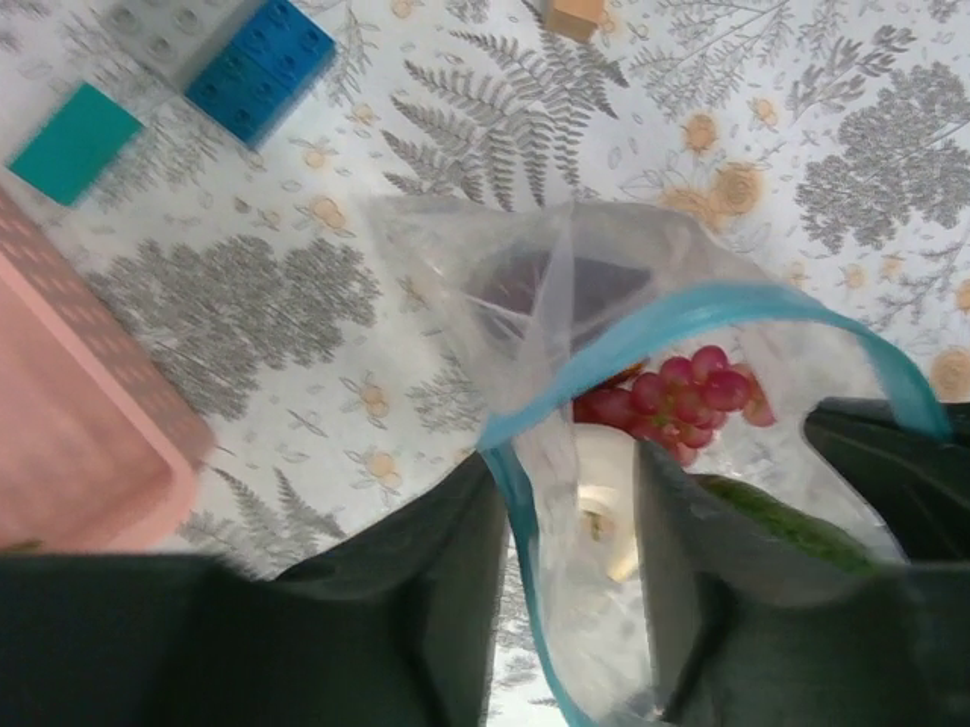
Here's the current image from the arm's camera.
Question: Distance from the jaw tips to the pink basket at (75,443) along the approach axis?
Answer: 8.3 cm

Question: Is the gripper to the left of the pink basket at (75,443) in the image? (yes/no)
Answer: no

